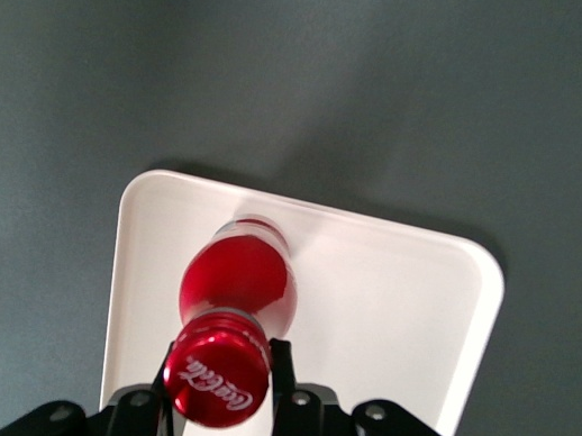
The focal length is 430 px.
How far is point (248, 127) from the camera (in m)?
0.30
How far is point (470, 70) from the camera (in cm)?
26.1
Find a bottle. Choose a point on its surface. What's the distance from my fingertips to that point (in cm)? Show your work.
Where the fingertips would meet: at (225, 365), depth ≈ 15.5 cm
Bottle: at (238, 293), depth ≈ 16.4 cm
Ahead = object depth − fingertip depth = 16.4 − 15.5 = 0.9 cm
Right of the fingertips ≈ 0.5 cm
Down from the fingertips ≈ -2.4 cm
Total distance = √(ahead² + right² + down²) = √(0.9² + 0.5² + (-2.4)²) = 2.6 cm
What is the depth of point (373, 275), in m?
0.30
